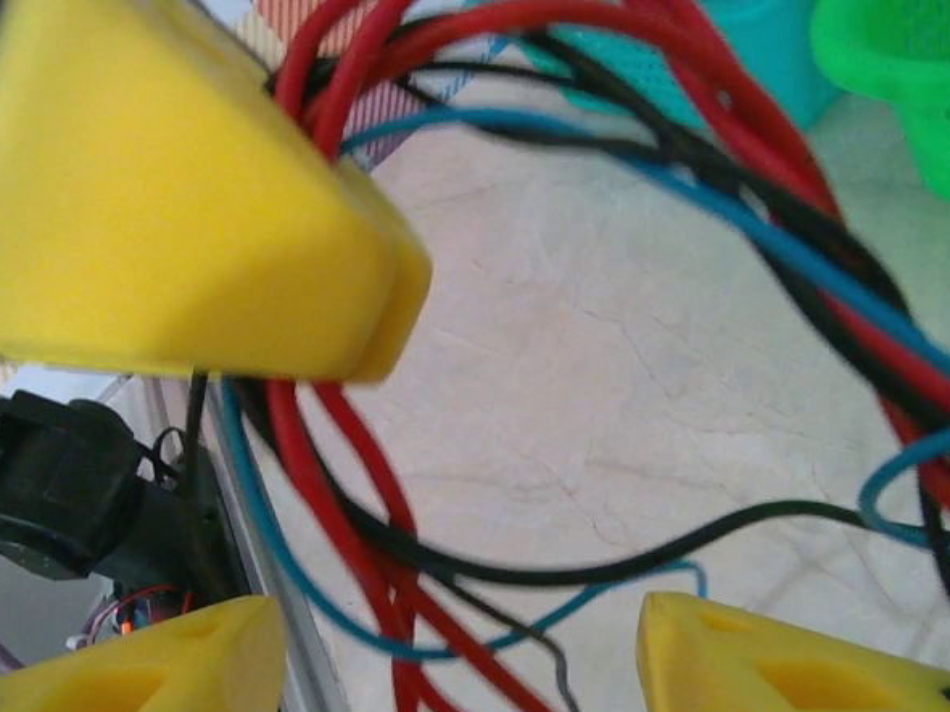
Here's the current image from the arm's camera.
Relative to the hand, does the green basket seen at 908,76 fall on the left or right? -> Easy: right.
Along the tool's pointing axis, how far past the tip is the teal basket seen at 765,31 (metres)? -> Around 0.249 metres forward.
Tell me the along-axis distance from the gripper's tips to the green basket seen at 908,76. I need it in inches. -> About 6.7 inches, forward only.
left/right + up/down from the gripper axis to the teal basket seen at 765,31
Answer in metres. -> In the gripper's frame, pointing the fingers straight at the teal basket seen at 765,31 calls for a shift of 0.137 metres to the right and 0.092 metres up.
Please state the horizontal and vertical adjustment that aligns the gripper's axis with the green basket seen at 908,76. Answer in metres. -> It's 0.153 metres to the right and 0.074 metres up.
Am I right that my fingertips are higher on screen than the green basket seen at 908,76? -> No.
